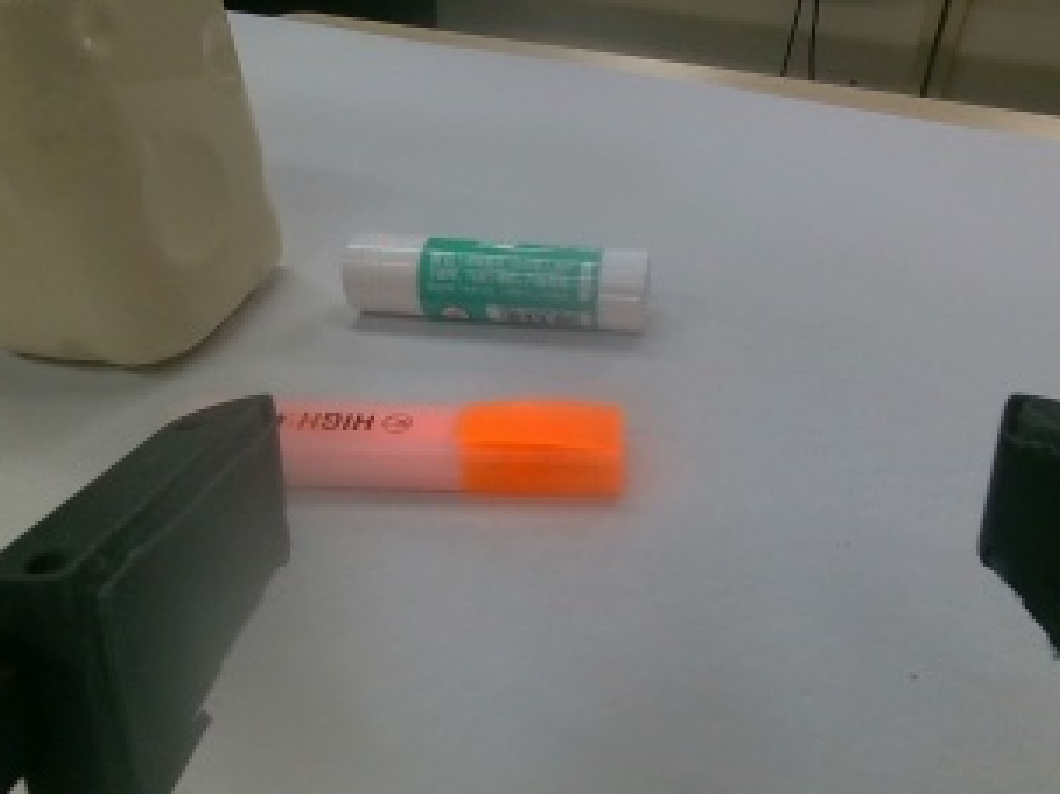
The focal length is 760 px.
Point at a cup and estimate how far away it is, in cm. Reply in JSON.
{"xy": [68, 148], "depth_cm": 18.3}
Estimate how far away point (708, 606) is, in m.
0.162
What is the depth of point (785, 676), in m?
0.148
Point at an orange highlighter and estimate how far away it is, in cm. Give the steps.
Pixel: (453, 445)
Opposite edges: (451, 407), (451, 491)
Apparent size = 491 - 407 = 84 px
Physical size ~ 2.1 cm
Depth = focal length * physical size / apparent size = 760 * 2.1 / 84 = 19.0 cm
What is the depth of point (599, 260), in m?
0.230
